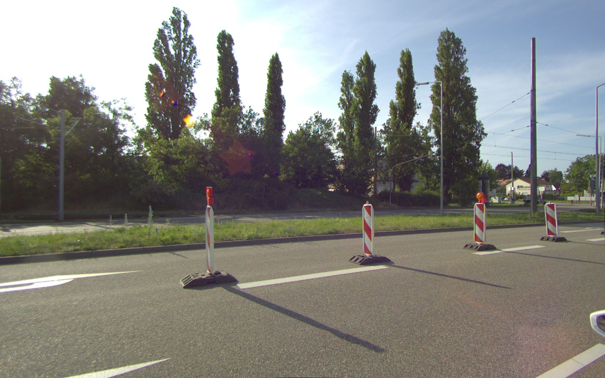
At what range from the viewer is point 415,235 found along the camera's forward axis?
33.0 ft

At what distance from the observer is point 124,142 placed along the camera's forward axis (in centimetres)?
3017

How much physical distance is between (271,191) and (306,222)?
59.6 feet

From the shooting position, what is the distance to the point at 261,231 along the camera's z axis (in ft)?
30.6

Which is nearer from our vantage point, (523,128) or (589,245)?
(589,245)

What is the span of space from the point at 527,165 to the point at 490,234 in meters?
11.9

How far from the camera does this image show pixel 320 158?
3340 centimetres

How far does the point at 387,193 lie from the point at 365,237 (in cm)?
3243

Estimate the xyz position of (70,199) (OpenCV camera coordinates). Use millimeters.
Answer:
(-20584, 702, 27256)

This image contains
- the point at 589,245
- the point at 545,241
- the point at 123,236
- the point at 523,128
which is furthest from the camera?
the point at 523,128

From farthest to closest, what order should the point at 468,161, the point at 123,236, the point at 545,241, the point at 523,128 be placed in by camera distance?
the point at 468,161 > the point at 523,128 > the point at 545,241 > the point at 123,236

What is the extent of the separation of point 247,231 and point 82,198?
1006 inches

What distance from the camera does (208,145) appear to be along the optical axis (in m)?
34.5

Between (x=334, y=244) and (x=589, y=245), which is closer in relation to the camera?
(x=334, y=244)

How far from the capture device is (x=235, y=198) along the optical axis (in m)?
28.6

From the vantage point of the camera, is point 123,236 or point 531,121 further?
point 531,121

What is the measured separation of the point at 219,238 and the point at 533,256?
302 inches

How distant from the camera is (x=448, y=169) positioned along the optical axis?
173 feet

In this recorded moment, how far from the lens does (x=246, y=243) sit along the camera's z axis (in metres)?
8.20

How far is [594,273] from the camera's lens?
5.73 metres

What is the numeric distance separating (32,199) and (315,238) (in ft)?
100

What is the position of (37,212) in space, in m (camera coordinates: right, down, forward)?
(-21.17, 1.58, 24.62)

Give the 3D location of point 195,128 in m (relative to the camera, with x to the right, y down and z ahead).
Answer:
(-11.20, -6.21, 31.92)
